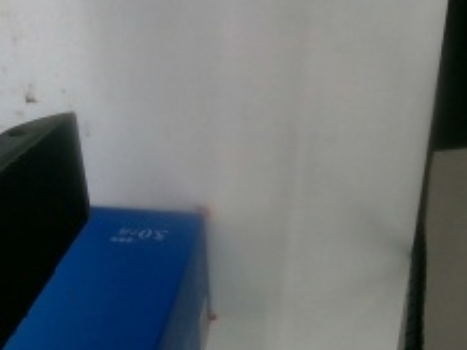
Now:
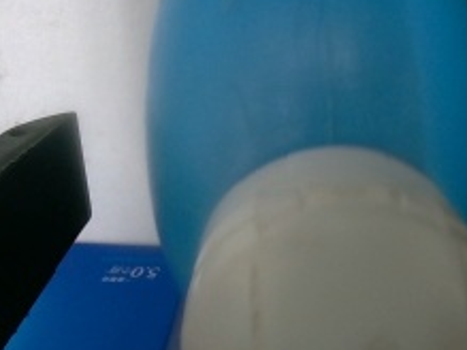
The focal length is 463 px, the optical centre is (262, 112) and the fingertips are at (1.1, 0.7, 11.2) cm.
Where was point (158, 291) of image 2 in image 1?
[167, 254]
